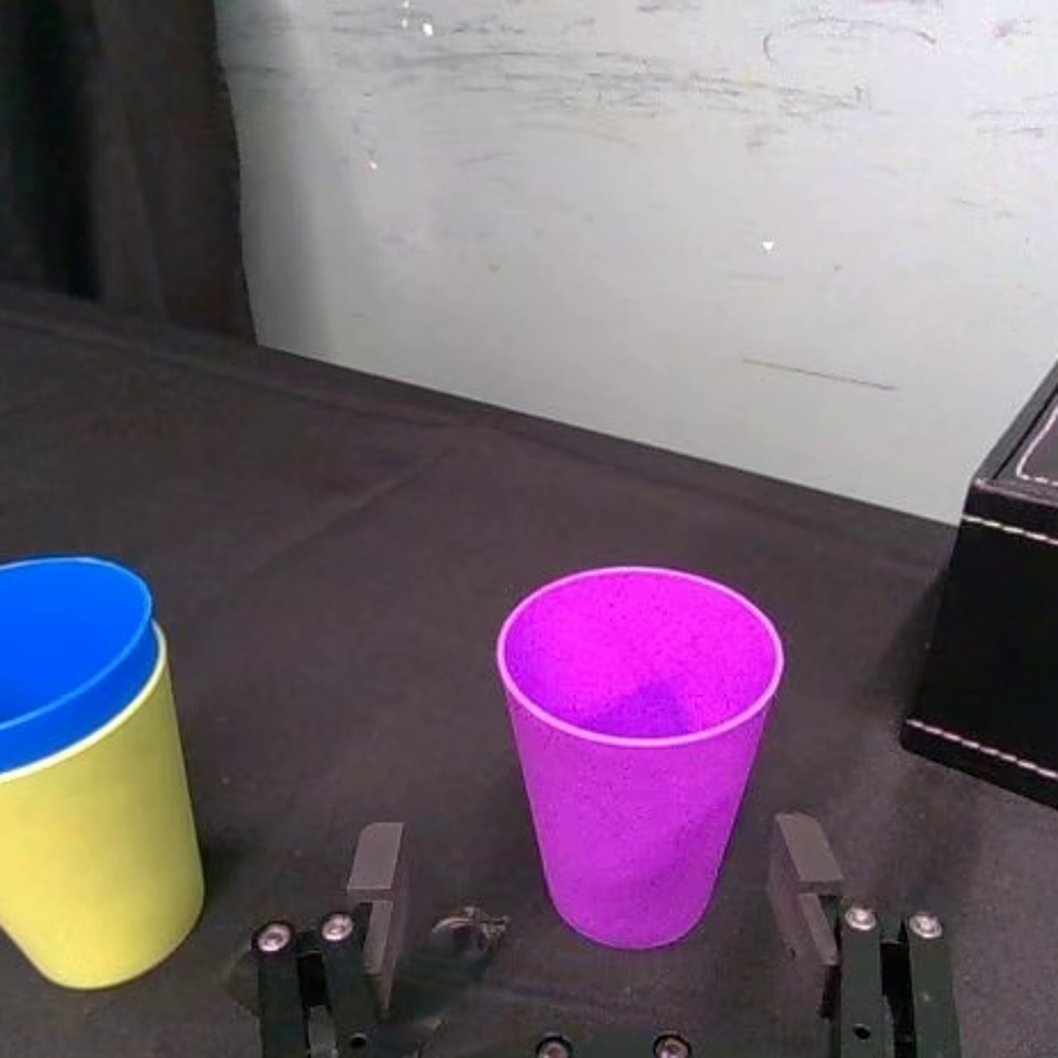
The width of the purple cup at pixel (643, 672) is 5.4 cm.
